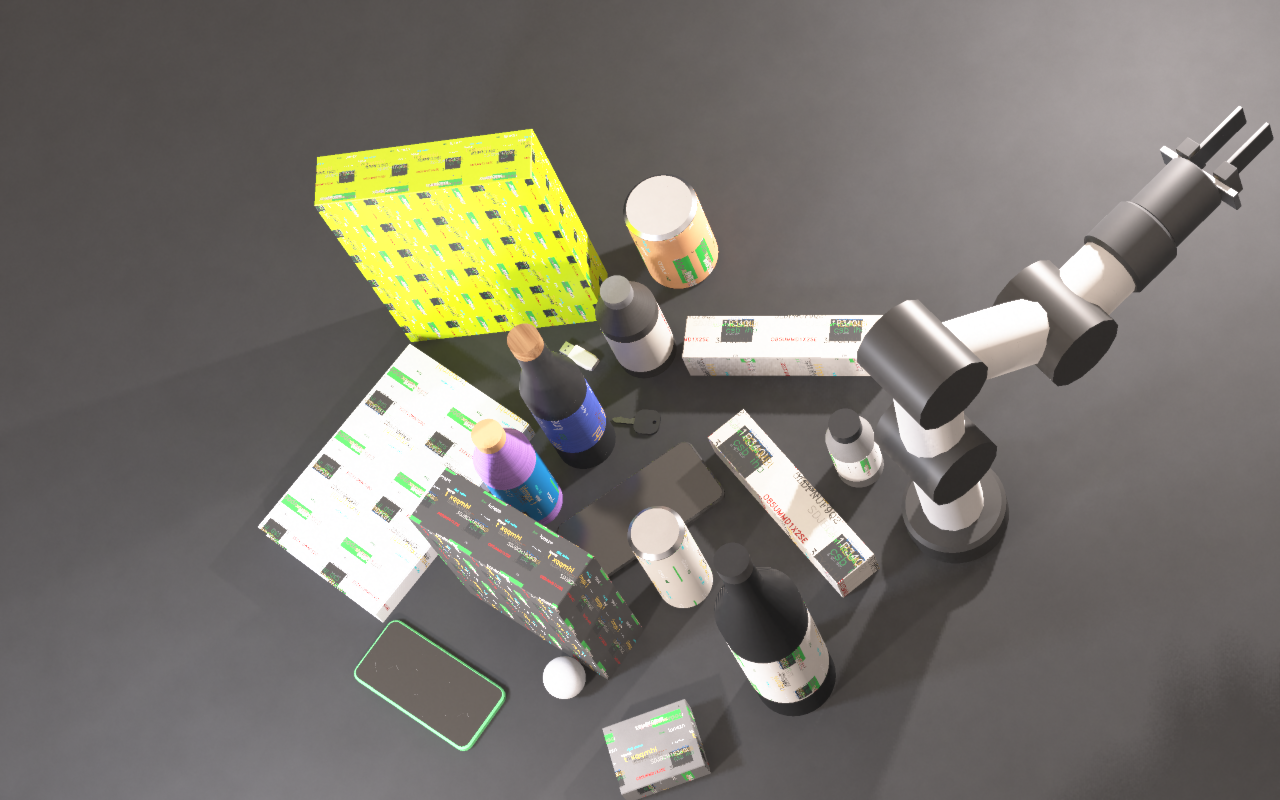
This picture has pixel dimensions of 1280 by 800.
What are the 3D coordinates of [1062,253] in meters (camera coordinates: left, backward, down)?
(-0.410, -2.401, -0.142)

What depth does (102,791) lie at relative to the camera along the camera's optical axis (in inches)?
94.34

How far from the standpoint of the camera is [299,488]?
2.459 metres

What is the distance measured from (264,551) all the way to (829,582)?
573mm

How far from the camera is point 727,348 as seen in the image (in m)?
2.395

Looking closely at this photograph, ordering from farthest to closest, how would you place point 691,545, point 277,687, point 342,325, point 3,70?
point 3,70
point 342,325
point 277,687
point 691,545

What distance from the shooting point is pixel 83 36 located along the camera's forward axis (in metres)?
2.797

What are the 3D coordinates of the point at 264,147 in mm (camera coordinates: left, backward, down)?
(406, -2674, -273)

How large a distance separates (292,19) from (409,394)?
20.31 inches

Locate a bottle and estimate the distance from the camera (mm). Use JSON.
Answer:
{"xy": [561, 400], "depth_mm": 2294}

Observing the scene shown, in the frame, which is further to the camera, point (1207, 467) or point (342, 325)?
point (342, 325)

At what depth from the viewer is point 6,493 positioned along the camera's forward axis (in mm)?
2565

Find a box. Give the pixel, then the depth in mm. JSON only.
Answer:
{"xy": [775, 345], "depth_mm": 2384}

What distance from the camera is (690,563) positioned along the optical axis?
7.415ft

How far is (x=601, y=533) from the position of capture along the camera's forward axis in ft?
7.807

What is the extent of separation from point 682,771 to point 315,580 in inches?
17.31

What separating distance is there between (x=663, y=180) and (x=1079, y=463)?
48.5 cm

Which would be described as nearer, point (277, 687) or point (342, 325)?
point (277, 687)

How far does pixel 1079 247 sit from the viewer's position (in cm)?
239.9
